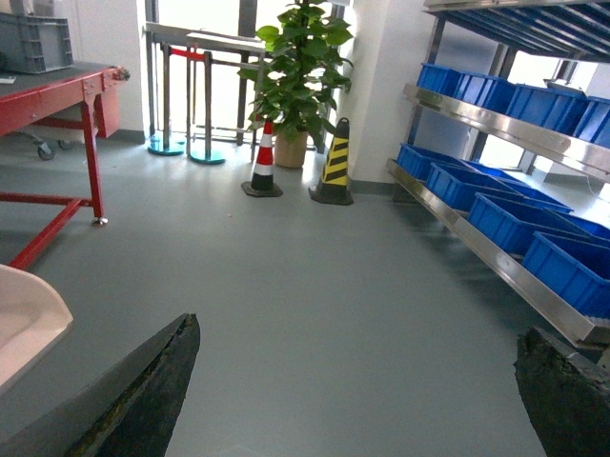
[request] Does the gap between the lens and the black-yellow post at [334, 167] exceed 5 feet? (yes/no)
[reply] yes
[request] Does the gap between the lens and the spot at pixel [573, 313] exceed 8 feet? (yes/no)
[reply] no
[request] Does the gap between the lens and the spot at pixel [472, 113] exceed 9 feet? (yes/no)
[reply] no
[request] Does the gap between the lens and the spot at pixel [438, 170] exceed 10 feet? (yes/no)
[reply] no
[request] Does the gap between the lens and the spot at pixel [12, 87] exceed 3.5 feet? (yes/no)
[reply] yes
